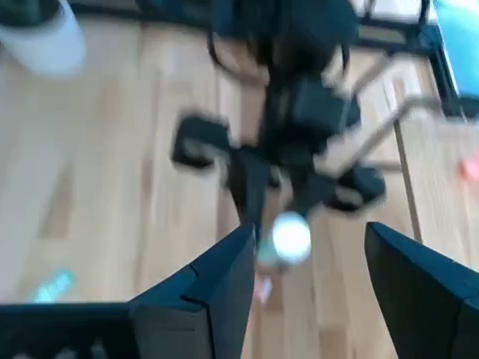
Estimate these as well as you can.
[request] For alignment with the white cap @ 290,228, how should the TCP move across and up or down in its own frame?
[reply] left by 0.7 cm, down by 4.4 cm
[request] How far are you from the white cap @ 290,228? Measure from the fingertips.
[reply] 9.4 cm
